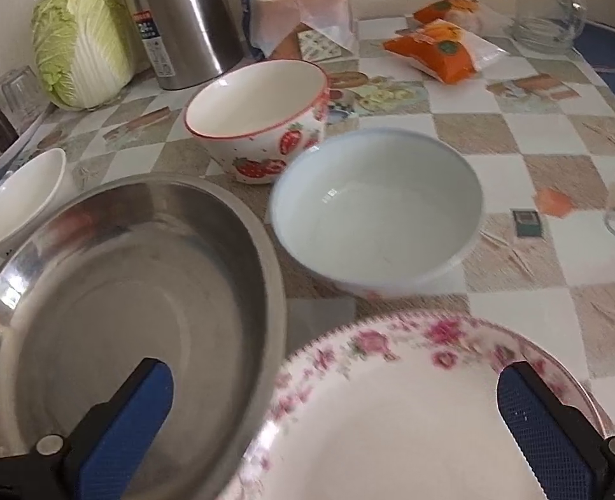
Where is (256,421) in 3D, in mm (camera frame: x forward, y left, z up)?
(138, 20, -65)

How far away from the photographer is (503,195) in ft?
0.83

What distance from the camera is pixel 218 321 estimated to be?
20.7 cm

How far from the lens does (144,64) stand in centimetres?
53.3

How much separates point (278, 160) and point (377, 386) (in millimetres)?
169

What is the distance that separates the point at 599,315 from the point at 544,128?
0.18 m

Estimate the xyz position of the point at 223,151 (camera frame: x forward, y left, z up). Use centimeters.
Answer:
(26.5, 5.9, 6.9)

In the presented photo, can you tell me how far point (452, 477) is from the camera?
15.4cm

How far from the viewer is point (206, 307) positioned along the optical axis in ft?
0.70

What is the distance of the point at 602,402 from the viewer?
0.15m

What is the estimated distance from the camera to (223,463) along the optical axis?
130 millimetres

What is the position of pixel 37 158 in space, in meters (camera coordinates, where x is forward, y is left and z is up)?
(0.319, 0.274, 0.090)

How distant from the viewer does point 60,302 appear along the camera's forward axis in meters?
0.24

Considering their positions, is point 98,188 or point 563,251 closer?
point 563,251

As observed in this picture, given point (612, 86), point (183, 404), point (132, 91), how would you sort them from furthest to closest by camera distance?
1. point (132, 91)
2. point (612, 86)
3. point (183, 404)

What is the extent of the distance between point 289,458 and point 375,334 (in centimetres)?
7.7

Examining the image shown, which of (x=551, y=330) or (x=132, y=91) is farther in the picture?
(x=132, y=91)

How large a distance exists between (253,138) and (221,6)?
0.30 m

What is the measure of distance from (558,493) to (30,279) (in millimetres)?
319

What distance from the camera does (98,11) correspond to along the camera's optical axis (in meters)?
0.39

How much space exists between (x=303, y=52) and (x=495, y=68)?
0.22m

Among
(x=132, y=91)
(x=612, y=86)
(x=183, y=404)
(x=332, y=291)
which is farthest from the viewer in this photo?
(x=132, y=91)

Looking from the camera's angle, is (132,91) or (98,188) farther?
(132,91)
